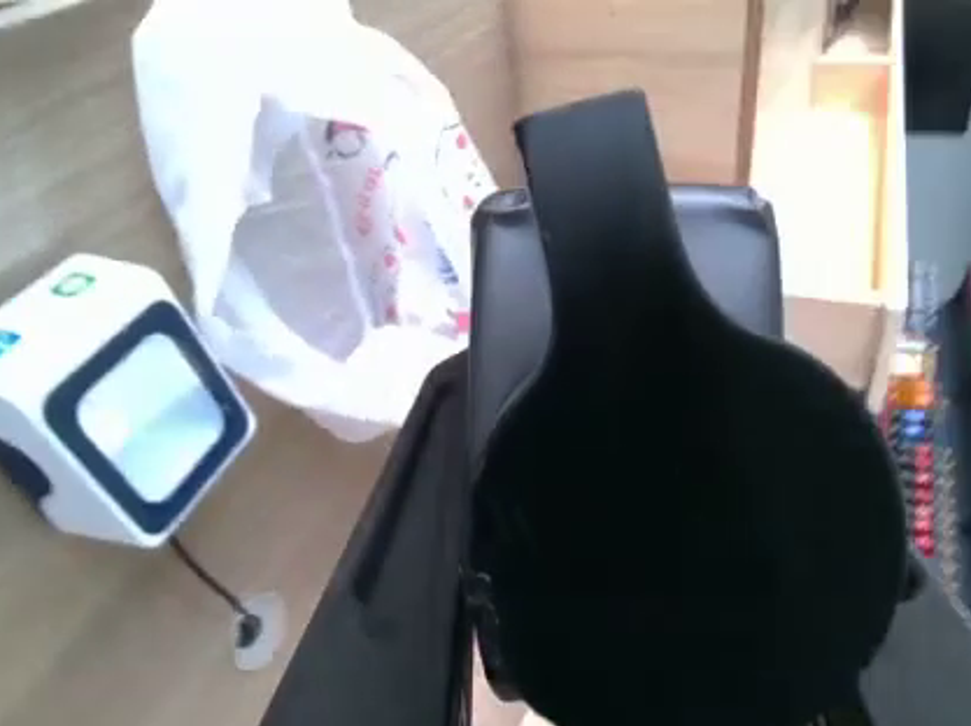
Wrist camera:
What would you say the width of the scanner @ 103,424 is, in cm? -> about 10.3 centimeters
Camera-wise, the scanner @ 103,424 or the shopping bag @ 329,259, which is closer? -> the scanner
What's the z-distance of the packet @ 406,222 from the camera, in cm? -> about 53.3 centimeters
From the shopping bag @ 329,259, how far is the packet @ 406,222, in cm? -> about 8.4 centimeters
